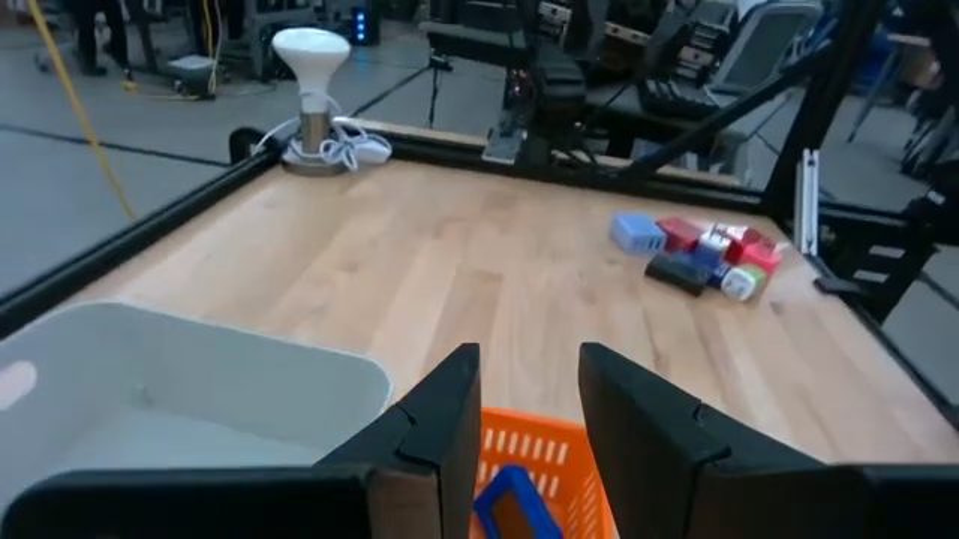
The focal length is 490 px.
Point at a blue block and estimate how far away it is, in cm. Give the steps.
Location: (637, 234)
Endpoints: (612, 234), (664, 234)
Size in the image = 664 - 612 = 52 px
True size: about 6.0 cm
Distance from the camera = focal length * true size / size in the image = 490 * 6.0 / 52 = 56.5 cm
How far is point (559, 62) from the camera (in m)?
0.683
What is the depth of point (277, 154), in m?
0.676
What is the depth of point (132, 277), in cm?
43.1
